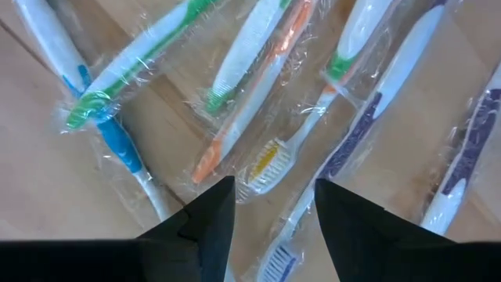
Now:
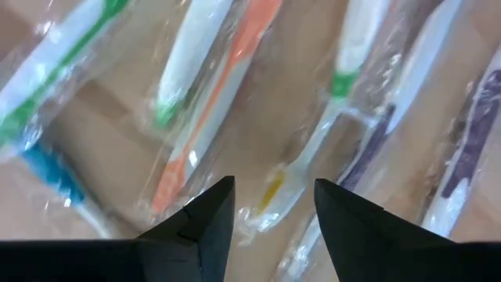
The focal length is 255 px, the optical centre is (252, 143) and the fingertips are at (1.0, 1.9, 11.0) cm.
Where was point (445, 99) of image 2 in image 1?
[448, 110]
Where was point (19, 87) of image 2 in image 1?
[112, 72]
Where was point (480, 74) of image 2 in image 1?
[480, 90]
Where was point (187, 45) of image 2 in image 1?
[241, 49]
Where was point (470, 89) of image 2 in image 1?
[470, 103]
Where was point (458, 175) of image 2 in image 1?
[457, 175]
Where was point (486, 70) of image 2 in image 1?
[485, 88]
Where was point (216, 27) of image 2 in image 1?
[265, 37]
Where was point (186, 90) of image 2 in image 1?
[234, 85]
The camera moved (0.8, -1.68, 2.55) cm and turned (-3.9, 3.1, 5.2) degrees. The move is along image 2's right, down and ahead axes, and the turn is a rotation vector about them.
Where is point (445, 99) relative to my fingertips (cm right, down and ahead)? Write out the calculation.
Same point in image 1: (448, 110)
Lens distortion: small
With the camera's turn undone = (448, 110) rotated by (3.9, -3.1, -5.2) degrees = (425, 77)
Disparity in y = 77 - 99 = -22 px
Pixels from centre = 77 - 143 = -66 px
Depth = (focal length * move down - pixels from centre * move ahead) / disparity = (255 * (-1.68) - (-66) * 2.55) / (-22) = (-428.4 - (-168.3)) / (-22) = -260.1 / (-22) = 11.8 cm
Right of the camera: about 9.1 cm
Down from the camera: about -2.0 cm
From the fingertips = (right, down, depth) - fingertips = (9.1, -2.0, 11.8) - (1.0, 1.9, 11.0) = (8.1, -3.9, 0.8) cm
Would closing now pinch that exact spot? no
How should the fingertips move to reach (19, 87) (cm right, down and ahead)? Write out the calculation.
Same point in image 1: (112, 72)
Lens distortion: small
With the camera's turn undone = (112, 72) rotated by (3.9, -3.1, -5.2) degrees = (83, 65)
Disparity in x = 83 - 19 = 64 px
Pixels from centre = 83 - 252 = -169 px
Depth = (focal length * move right - pixels from centre * move ahead) / disparity = (255 * 0.8 - (-169) * 2.55) / 64 = (204 - (-430.95)) / 64 = 634.95 / 64 = 9.9 cm
Right of the camera = (x - centre x) * depth / focal length = (19 - 252) * 9.9 / 255 = -9.0 cm
Down from the camera = (y - centre y) * depth / focal length = (87 - 143) * 9.9 / 255 = -2.2 cm
From the fingertips = (right, down, depth) - fingertips = (-9.0, -2.2, 9.9) - (1.0, 1.9, 11.0) = (-10.0, -4.1, -1.1) cm
Would closing now pinch that exact spot? no
